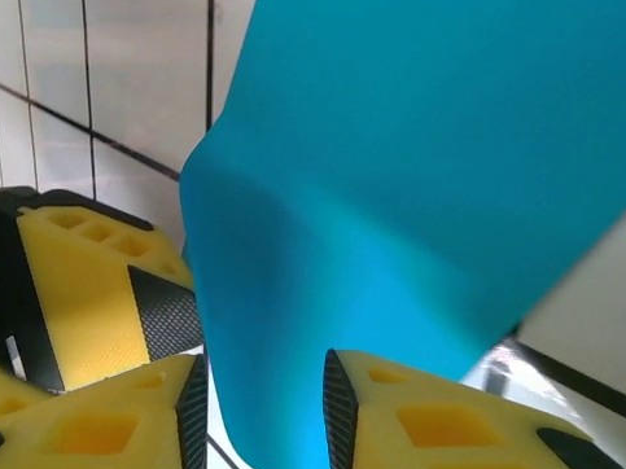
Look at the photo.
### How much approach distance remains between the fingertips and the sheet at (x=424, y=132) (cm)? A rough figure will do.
Looks like 3cm.

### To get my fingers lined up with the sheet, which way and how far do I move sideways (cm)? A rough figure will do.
Roughly 3cm to the right.

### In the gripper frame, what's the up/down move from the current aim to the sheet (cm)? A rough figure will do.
4cm up relative to the gripper axis.

